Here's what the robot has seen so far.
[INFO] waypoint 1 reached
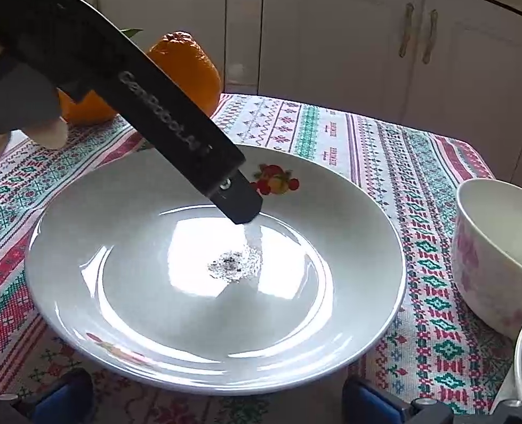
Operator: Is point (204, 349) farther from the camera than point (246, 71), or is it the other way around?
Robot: point (246, 71)
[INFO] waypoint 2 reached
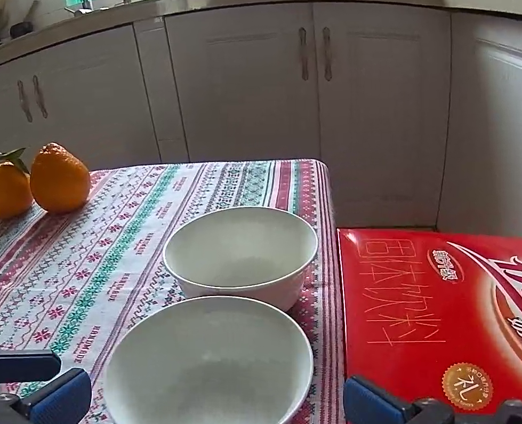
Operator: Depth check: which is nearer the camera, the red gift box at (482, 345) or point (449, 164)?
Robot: the red gift box at (482, 345)
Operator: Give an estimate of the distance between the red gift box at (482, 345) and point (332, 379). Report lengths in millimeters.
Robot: roughly 129 mm
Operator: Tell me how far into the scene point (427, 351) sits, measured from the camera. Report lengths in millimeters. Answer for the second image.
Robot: roughly 261 mm
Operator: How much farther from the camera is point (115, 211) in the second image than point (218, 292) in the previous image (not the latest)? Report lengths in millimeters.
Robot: 280 mm
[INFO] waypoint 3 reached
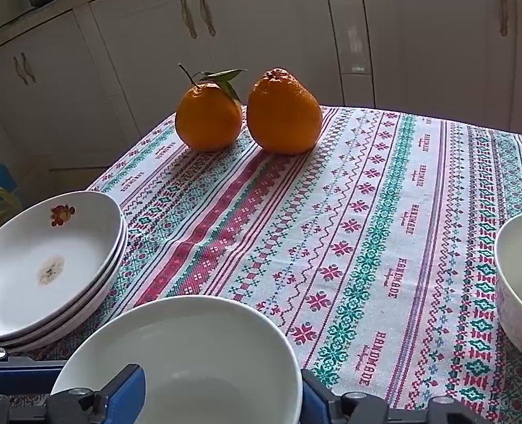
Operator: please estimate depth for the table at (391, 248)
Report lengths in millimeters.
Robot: roughly 301 mm
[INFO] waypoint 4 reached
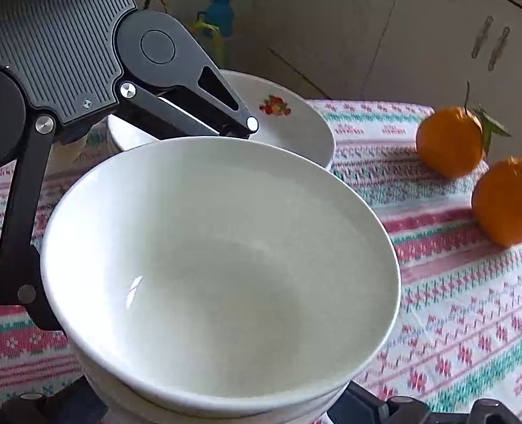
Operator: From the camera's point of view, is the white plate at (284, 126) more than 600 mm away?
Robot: nope
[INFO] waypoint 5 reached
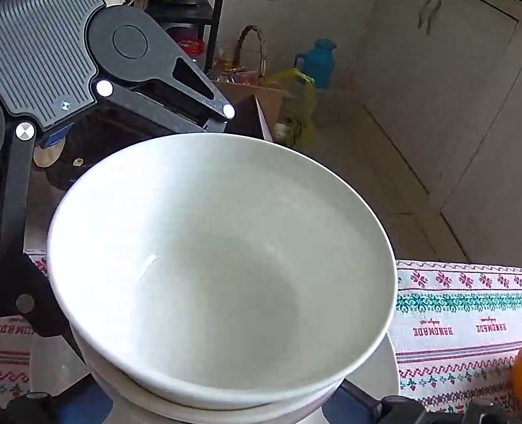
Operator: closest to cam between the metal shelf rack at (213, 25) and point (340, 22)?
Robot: the metal shelf rack at (213, 25)
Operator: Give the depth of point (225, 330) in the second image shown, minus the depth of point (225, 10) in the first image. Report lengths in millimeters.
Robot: -665 mm
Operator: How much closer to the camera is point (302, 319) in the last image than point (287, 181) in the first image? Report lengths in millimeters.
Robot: 118 mm
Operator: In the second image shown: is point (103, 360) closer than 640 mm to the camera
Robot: yep
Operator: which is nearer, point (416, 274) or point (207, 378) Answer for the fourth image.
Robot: point (207, 378)
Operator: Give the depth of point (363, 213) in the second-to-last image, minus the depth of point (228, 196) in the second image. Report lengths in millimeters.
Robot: -343 mm
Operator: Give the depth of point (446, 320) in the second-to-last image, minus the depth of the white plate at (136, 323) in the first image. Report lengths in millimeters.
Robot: 108 mm
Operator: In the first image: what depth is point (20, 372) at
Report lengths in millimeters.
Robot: roughly 137 mm
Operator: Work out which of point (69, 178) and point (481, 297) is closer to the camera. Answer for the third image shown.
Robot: point (481, 297)
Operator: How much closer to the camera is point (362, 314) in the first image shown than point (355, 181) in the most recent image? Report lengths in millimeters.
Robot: 1263 mm
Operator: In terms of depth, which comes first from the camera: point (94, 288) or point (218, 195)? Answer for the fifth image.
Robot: point (94, 288)
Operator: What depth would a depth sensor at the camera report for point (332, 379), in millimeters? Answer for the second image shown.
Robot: roughly 235 mm
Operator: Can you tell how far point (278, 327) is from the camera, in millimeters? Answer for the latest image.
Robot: roughly 135 mm
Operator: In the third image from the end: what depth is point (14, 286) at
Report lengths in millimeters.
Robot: roughly 319 mm
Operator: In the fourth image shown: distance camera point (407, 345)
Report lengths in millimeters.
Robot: roughly 251 mm
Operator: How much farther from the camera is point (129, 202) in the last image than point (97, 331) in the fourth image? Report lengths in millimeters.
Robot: 29 mm
